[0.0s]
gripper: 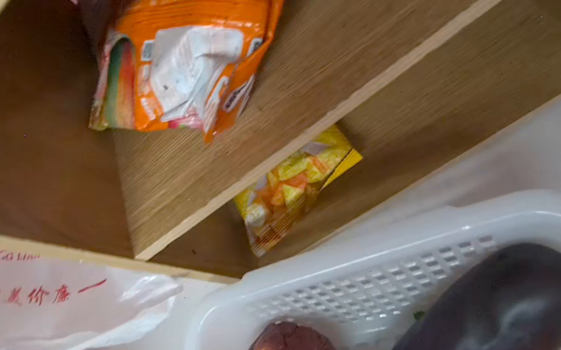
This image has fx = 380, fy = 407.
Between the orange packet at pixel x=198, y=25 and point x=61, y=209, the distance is 12.5 centimetres.
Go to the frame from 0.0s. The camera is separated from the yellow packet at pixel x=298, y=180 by 34.2 centimetres.
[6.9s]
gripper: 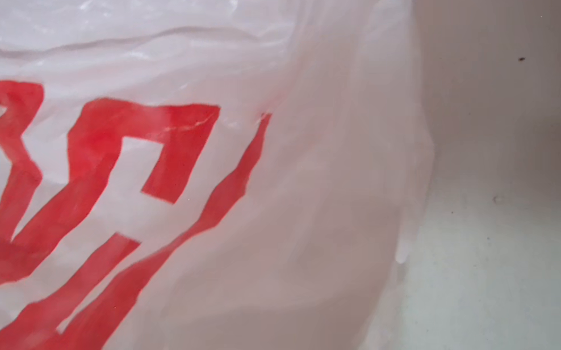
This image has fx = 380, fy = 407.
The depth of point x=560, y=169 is 18.8 centimetres.
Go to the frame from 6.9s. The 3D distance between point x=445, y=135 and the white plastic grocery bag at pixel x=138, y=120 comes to 16.1 centimetres.
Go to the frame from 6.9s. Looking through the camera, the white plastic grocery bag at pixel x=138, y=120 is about 20.7 centimetres away.
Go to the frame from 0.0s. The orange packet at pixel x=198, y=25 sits 19.9 centimetres from the camera.
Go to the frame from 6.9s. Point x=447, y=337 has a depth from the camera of 18.7 centimetres.
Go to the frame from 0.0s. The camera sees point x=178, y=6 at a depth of 20.6 centimetres.
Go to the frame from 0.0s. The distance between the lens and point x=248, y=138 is 22.0 centimetres.
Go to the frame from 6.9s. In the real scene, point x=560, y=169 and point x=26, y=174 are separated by 26.8 centimetres, point to point.
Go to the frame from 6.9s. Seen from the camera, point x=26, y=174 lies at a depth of 20.1 centimetres.
